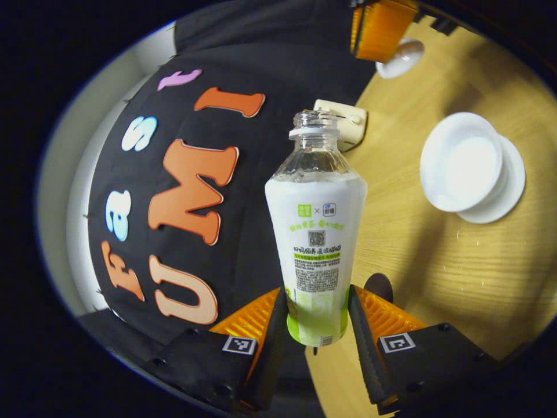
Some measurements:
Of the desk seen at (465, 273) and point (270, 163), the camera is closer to the desk seen at (465, 273).
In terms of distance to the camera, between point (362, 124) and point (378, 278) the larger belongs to point (362, 124).
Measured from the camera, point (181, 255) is 562 millimetres away.
